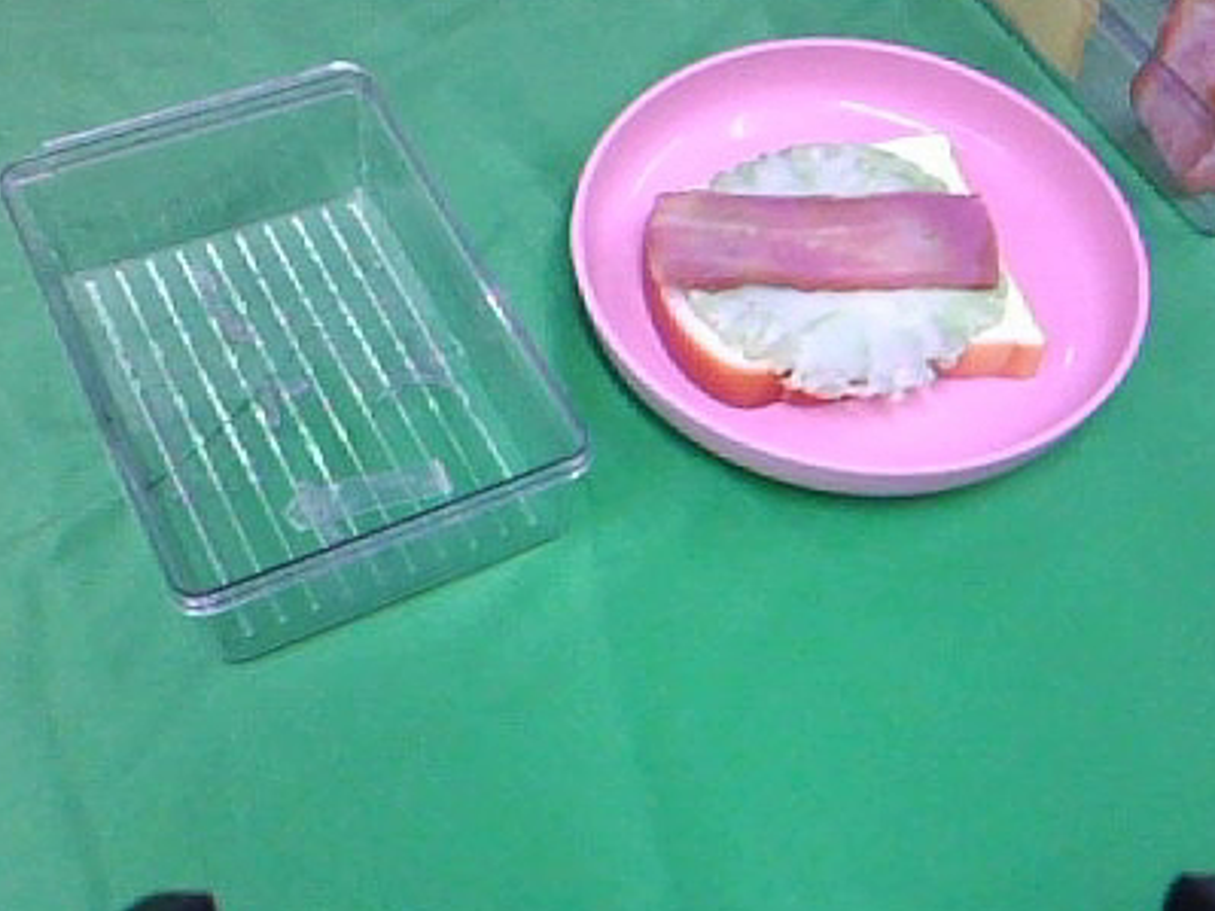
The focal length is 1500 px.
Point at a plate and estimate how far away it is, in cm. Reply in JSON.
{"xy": [750, 99], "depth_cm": 59.3}
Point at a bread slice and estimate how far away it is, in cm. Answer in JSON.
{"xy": [1009, 348], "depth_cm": 54.1}
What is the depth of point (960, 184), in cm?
57.2
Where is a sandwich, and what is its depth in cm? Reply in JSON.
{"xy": [832, 272], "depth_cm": 53.6}
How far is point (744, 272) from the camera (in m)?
0.533
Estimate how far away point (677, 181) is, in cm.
58.0
